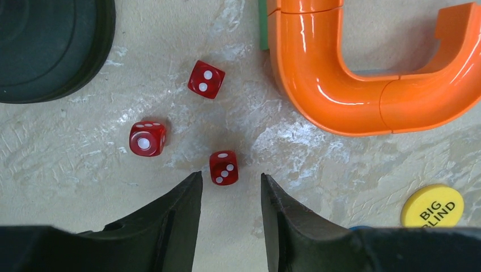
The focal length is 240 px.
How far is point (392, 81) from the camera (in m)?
0.125
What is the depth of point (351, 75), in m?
0.119
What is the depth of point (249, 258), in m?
0.197
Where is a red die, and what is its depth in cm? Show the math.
Location: (206, 79)
Edge pixels: (191, 73), (220, 87)
Apparent size = √((220 − 191)² + (87 − 73)²) = 32 px
Real size ≈ 1.8 cm
Depth = focal length × real size / apparent size = 240 × 1.8 / 32 = 13.5 cm
